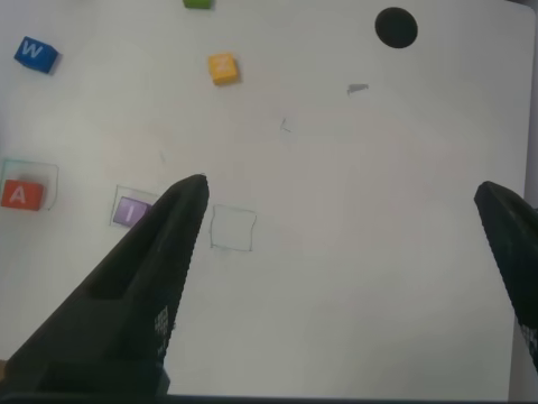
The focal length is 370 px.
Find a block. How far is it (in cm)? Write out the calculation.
Position in the image: (36, 55)
Endpoints: (30, 68), (42, 42)
Span in pixels = √((42 − 30)² + (68 − 42)²) = 29 px
Physical span ≈ 3.2 cm
Depth = focal length × physical span / span in pixels = 370 × 3.2 / 29 = 40.8 cm
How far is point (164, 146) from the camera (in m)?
0.425
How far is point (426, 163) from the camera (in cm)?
46.6
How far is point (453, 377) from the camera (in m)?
0.434
